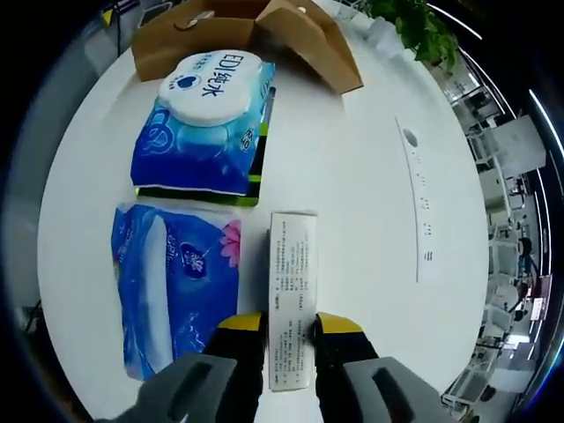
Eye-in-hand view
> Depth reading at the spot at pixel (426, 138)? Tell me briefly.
Roughly 30 centimeters from the viewpoint.
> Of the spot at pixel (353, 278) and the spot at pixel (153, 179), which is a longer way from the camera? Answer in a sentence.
It would be the spot at pixel (353, 278).
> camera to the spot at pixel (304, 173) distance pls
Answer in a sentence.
I'd say 18 centimeters.
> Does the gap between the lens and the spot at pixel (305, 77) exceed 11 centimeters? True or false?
True
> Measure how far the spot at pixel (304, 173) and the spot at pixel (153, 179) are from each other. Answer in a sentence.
I'd say 14 centimeters.
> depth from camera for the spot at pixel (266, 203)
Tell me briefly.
Close to 17 centimeters.
